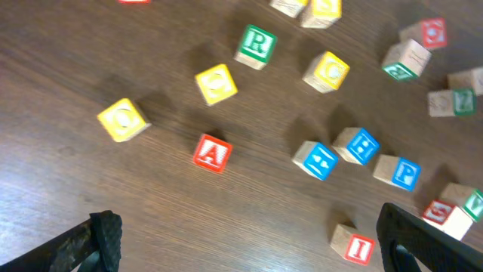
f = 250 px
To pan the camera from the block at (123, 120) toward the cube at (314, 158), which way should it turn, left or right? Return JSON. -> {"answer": "right"}
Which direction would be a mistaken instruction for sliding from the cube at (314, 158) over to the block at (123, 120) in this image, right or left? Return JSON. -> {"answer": "right"}
